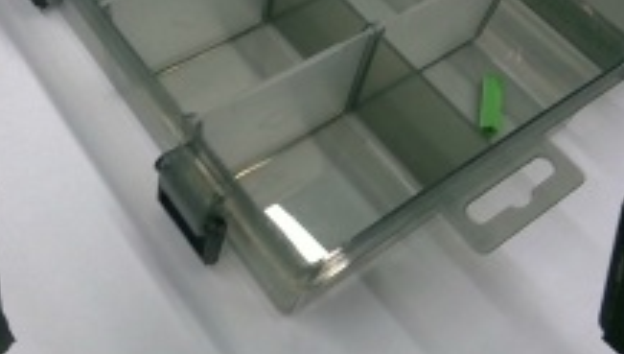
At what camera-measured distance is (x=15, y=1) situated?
22.2 centimetres

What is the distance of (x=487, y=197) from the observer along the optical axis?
17.1 centimetres

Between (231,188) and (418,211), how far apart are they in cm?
4.7

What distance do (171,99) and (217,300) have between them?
0.195 feet

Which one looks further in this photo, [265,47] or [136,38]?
[265,47]

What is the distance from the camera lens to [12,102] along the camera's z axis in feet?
0.657

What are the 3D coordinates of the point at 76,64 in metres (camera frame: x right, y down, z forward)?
(-0.083, -0.039, 0.212)

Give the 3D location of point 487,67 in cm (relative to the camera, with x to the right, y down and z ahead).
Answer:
(6.4, -4.0, 23.9)

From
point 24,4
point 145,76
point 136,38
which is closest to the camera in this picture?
point 145,76

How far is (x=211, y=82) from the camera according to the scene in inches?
8.53

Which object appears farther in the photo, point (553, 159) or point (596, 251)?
point (596, 251)

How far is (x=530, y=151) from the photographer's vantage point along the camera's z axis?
178 millimetres

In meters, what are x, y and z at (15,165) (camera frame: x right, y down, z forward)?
(-0.094, -0.004, 0.189)

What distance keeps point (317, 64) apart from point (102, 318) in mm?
94

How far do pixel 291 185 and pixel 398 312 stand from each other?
5.1cm

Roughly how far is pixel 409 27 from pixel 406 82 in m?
0.024

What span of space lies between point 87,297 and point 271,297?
5.2 cm

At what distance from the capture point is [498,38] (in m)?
0.247

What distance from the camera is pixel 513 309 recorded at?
0.193 m

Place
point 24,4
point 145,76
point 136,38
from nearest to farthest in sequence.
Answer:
point 145,76
point 136,38
point 24,4

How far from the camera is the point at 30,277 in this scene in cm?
17.3

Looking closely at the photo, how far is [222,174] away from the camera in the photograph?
15.2 cm

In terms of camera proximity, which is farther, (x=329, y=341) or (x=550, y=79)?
(x=550, y=79)
